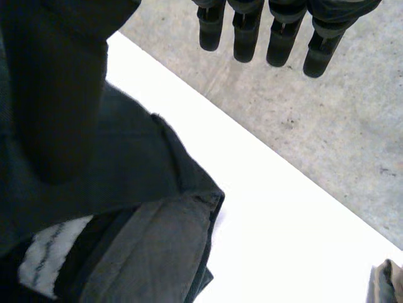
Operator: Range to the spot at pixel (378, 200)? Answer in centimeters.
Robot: 50.4 centimetres.
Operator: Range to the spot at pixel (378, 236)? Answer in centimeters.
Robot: 49.6 centimetres.
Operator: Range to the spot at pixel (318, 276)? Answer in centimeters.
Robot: 26.6 centimetres.
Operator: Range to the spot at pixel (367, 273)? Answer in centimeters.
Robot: 33.3 centimetres.
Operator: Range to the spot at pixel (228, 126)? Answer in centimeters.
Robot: 55.5 centimetres.
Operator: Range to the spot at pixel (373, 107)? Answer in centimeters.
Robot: 47.9 centimetres.
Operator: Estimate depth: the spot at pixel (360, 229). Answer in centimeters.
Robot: 46.4 centimetres.
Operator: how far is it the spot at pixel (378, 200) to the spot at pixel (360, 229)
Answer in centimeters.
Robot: 8.8 centimetres.
